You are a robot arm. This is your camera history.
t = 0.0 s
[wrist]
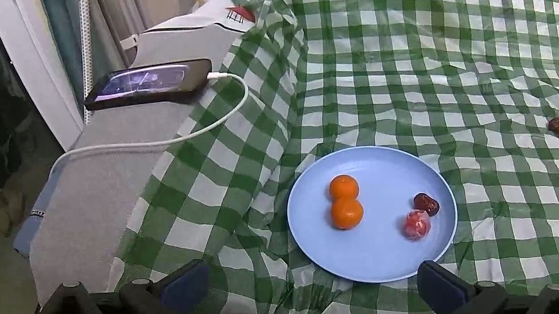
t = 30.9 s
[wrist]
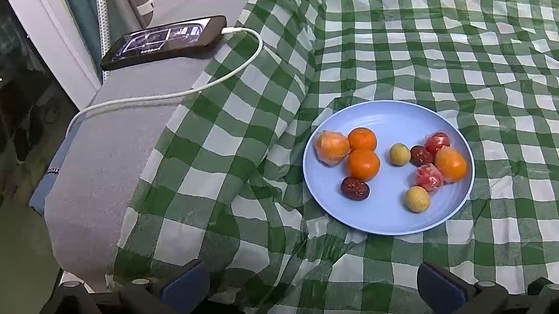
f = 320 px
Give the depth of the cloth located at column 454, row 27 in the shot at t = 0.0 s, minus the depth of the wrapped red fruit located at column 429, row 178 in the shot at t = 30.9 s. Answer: 248 mm
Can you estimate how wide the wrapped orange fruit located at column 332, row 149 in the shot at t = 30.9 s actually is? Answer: 40 mm
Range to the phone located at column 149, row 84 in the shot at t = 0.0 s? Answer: 328 mm
